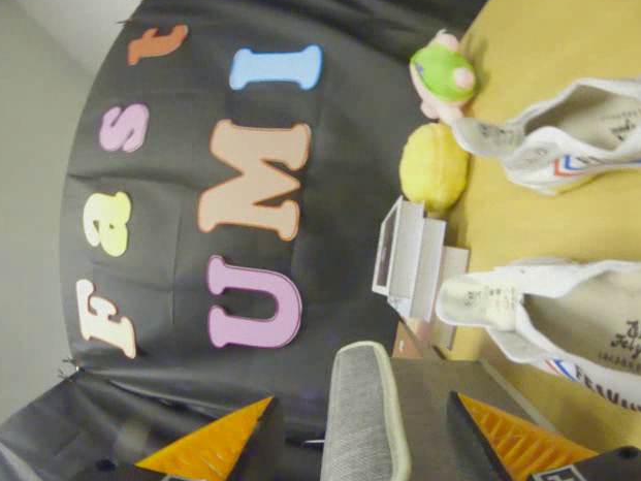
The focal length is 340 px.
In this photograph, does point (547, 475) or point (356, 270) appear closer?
point (547, 475)

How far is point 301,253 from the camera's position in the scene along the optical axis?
3.309ft

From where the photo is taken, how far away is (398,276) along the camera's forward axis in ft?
1.698

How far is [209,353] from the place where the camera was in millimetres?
1072

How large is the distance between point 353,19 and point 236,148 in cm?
63.9

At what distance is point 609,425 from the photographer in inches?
5.30

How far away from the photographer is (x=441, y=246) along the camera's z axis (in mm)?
506

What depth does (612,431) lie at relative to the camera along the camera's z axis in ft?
0.421

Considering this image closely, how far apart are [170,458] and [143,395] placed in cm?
129.6

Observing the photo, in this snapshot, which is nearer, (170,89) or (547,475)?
(547,475)

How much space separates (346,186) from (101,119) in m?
1.038

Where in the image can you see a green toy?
(445,72)

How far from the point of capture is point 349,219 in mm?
983

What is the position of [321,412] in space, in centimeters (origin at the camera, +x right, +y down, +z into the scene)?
(-1.3, 67.5, 102.8)

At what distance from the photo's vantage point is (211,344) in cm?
106.9

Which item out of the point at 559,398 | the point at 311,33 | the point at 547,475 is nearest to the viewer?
the point at 547,475

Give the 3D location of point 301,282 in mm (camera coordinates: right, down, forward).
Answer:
(-58, 144, 1016)

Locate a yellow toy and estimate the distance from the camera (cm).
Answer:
(434,167), 53.0 cm

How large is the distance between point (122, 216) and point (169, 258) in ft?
0.899
